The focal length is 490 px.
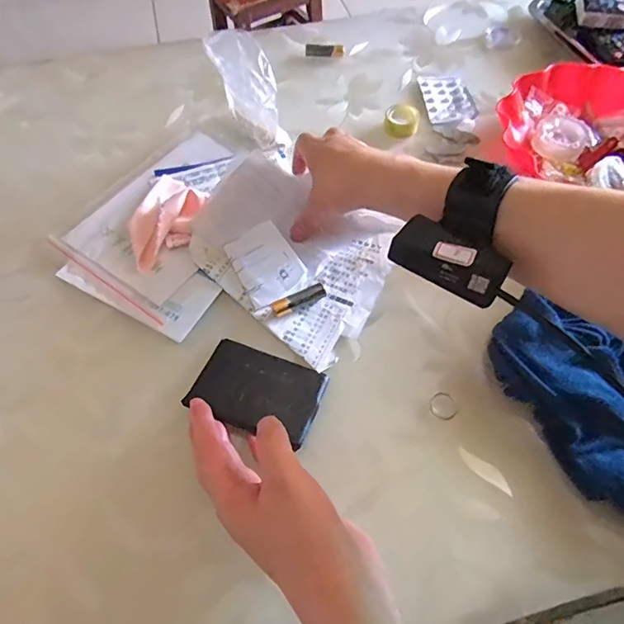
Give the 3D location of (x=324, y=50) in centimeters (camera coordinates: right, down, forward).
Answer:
(1.6, -32.9, 61.3)

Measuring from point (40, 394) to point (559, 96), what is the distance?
2.021ft

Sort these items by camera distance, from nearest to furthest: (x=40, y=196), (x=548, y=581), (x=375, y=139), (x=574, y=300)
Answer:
1. (x=574, y=300)
2. (x=548, y=581)
3. (x=40, y=196)
4. (x=375, y=139)

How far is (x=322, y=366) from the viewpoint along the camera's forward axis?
39.1 centimetres

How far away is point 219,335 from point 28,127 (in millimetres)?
358

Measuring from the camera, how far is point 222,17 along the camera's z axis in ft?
4.172

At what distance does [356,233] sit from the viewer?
1.511ft

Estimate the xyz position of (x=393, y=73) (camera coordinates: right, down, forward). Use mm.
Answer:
(101, -297, 606)

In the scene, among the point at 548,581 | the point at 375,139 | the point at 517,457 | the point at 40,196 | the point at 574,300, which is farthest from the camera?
the point at 375,139

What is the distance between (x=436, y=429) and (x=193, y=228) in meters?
0.278

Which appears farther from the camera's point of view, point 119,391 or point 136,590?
point 119,391

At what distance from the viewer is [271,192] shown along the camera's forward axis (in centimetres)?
45.6

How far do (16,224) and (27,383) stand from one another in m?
0.171

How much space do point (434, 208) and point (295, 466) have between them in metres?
0.184

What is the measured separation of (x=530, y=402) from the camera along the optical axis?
1.190ft

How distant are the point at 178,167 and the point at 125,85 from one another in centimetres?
18.9

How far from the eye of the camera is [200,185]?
0.496m

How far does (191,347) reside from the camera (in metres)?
0.399

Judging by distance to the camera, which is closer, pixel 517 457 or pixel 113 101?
pixel 517 457

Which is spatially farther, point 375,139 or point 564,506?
point 375,139

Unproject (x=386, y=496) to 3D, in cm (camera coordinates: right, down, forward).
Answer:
(5.3, 13.1, 34.5)

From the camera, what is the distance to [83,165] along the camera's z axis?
513 millimetres

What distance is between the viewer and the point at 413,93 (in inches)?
22.68
